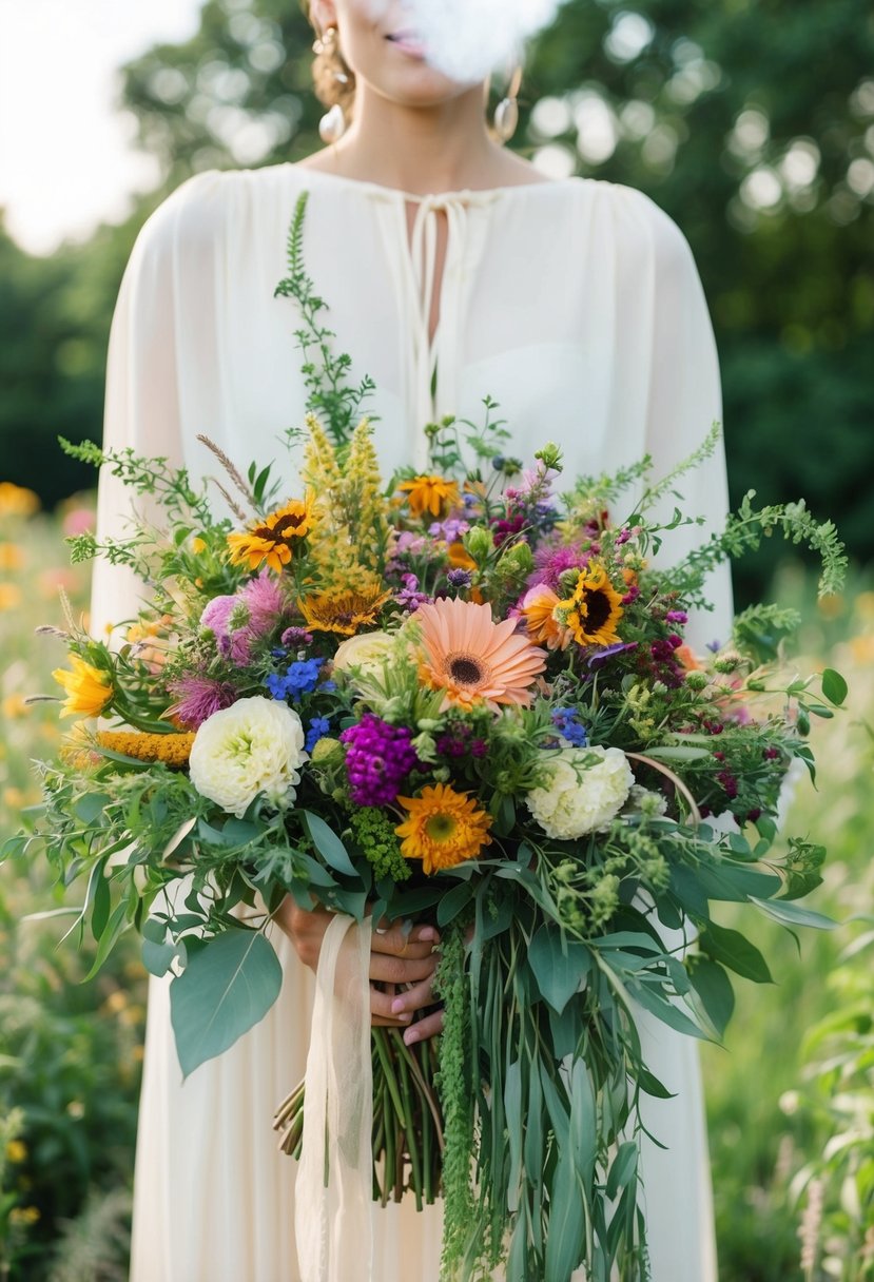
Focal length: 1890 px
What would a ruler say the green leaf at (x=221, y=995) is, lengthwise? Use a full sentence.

The span of the green leaf at (x=221, y=995) along its longest direction is 0.3 feet.

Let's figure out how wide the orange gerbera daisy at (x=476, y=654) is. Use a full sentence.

From the image, the width of the orange gerbera daisy at (x=476, y=654) is estimated at 0.3 feet.

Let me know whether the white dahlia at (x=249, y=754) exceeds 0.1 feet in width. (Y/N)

Y

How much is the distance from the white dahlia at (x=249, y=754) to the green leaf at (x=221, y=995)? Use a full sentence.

The white dahlia at (x=249, y=754) and the green leaf at (x=221, y=995) sit about 0.6 feet from each other.

